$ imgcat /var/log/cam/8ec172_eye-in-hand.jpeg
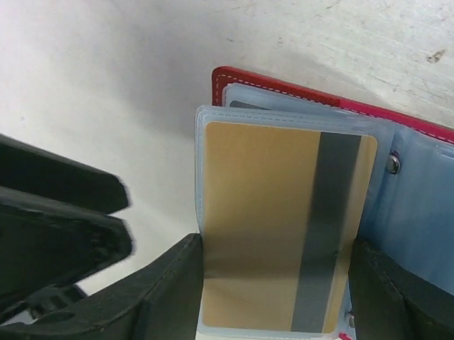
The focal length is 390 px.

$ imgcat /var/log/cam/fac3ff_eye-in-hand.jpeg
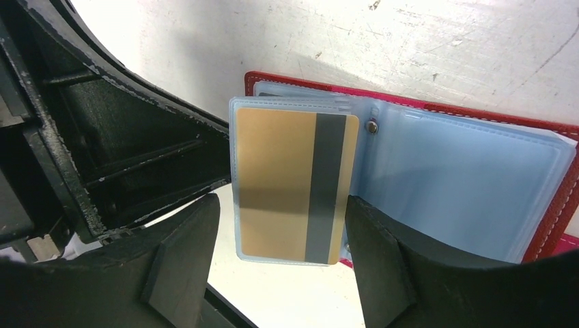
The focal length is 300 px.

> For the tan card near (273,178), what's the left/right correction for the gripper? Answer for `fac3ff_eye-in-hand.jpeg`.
Left by 0.3cm
